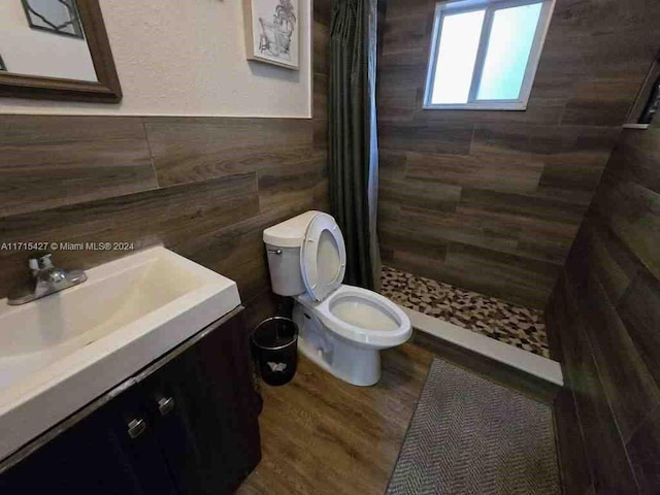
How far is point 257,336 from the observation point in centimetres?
150

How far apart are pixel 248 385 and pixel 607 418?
3.88ft

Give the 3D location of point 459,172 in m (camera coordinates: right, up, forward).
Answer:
(0.93, 0.54, 1.98)

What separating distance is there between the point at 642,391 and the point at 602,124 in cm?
146

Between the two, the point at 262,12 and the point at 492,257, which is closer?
the point at 262,12

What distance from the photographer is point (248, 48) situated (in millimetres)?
1097

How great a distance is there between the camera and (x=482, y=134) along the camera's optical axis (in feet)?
5.98

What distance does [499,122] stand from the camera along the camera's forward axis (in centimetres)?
175

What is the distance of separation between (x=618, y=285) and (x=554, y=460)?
0.80 metres

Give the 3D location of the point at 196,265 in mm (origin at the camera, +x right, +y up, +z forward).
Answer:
(-429, -58, 887)

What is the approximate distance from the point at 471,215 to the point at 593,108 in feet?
2.75

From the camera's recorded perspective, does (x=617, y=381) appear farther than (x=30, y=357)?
Yes

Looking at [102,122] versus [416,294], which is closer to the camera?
[102,122]

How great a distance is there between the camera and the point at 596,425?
3.16ft

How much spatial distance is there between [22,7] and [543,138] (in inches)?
89.2

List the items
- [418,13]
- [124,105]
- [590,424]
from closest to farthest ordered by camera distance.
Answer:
[124,105], [590,424], [418,13]

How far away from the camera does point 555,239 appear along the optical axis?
1816mm

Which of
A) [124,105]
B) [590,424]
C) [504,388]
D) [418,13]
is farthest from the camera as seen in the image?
[418,13]

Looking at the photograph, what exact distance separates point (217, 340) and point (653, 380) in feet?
3.91

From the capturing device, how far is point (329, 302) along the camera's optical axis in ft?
4.86

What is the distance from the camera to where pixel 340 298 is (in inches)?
61.6

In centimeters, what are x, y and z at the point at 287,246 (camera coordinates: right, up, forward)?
(-21, 0, 133)

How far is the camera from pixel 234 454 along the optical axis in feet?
3.09
